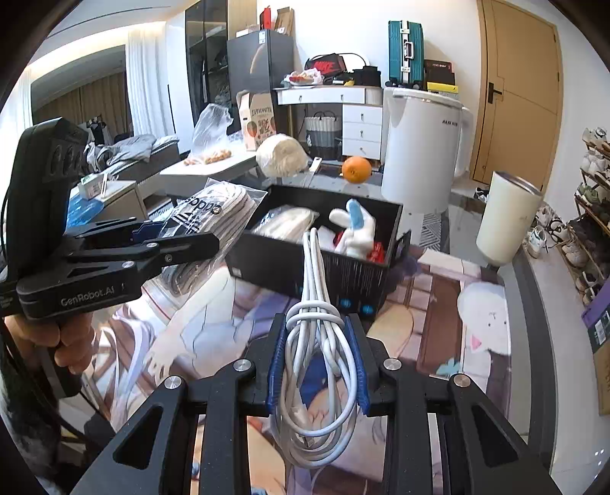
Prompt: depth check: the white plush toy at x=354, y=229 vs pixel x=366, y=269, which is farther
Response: the white plush toy at x=354, y=229

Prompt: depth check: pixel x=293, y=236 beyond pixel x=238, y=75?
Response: no

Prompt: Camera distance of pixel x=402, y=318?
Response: 22.3 cm

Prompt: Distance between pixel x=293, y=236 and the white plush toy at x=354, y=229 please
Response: 6.9 cm

